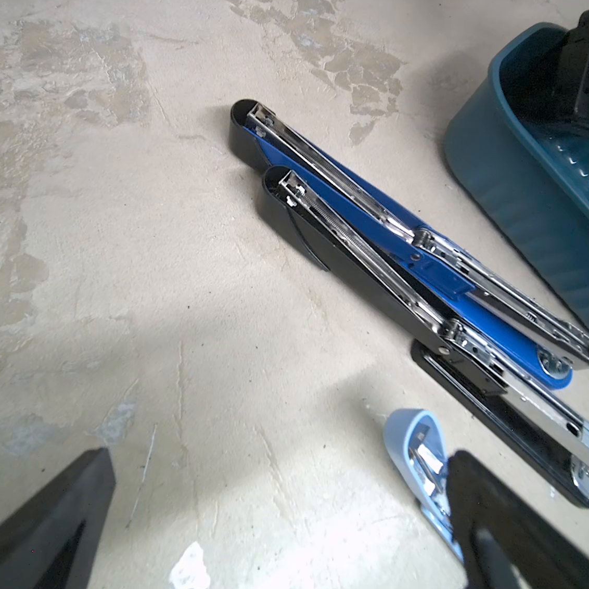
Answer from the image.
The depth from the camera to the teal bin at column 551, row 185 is 23.1 cm.
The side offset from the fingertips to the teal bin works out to 18.5 cm right.
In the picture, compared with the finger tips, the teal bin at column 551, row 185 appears higher.
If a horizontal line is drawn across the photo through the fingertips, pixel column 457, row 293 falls above it.
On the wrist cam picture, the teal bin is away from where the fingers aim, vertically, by 3.1 cm up.
